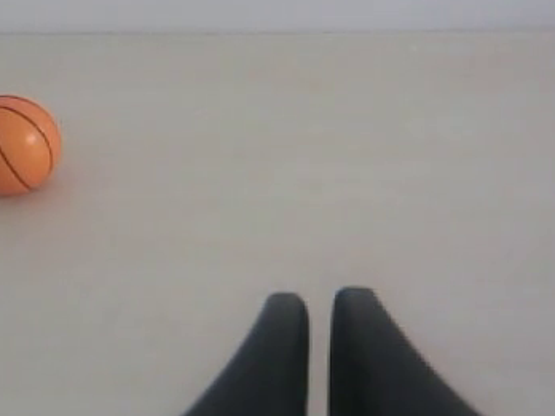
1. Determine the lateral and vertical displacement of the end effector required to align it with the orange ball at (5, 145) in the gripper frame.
Move the gripper 18.4 centimeters left and 7.4 centimeters down.
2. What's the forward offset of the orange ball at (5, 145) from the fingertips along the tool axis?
The orange ball at (5, 145): 33.4 centimeters.
